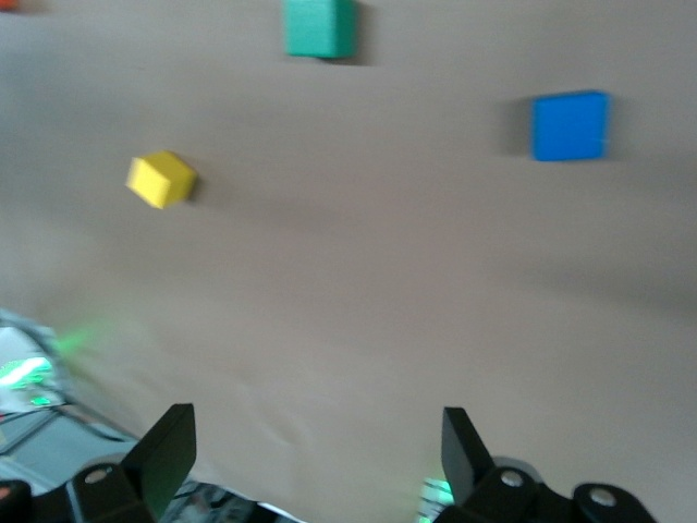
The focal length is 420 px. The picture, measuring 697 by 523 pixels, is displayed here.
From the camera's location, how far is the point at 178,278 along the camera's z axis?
66.6 cm

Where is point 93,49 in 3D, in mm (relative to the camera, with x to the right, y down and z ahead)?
(-333, -276, 538)

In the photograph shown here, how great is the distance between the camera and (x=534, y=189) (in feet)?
1.335

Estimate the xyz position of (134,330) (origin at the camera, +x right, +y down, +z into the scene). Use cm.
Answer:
(-40.2, 12.5, 77.7)

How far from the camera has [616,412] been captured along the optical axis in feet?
1.554

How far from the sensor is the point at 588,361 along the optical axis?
0.461m

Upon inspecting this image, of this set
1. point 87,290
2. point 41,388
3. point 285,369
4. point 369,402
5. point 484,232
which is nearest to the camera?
point 484,232

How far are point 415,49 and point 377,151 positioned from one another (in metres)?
0.105

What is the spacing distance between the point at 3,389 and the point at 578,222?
3.621 ft

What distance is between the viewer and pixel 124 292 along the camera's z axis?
2.423 feet

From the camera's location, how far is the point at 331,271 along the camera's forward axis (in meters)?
0.544

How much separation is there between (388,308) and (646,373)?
0.287 metres

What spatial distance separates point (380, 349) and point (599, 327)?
0.853 ft

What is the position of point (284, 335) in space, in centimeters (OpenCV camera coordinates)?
(-9.9, 10.7, 62.7)

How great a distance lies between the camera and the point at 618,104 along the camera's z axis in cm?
35.2

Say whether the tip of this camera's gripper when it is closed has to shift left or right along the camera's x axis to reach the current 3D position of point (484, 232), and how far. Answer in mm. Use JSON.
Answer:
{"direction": "right", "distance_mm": 151}

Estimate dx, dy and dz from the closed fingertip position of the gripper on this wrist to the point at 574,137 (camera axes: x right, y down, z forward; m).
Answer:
(0.189, -0.160, 0.170)

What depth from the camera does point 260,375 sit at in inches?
27.15

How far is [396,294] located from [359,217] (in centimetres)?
10.6

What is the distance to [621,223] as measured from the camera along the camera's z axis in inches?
15.36

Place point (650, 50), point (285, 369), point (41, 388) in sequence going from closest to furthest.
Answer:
point (650, 50) < point (285, 369) < point (41, 388)

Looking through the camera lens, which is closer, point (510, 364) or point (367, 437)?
point (510, 364)

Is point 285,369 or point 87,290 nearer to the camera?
point 285,369

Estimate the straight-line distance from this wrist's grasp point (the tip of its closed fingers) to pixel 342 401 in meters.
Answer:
0.501

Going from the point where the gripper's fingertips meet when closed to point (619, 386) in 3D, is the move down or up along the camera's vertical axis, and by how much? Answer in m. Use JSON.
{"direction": "down", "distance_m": 0.076}

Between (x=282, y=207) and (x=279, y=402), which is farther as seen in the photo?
(x=279, y=402)

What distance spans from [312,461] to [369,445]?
14.1cm
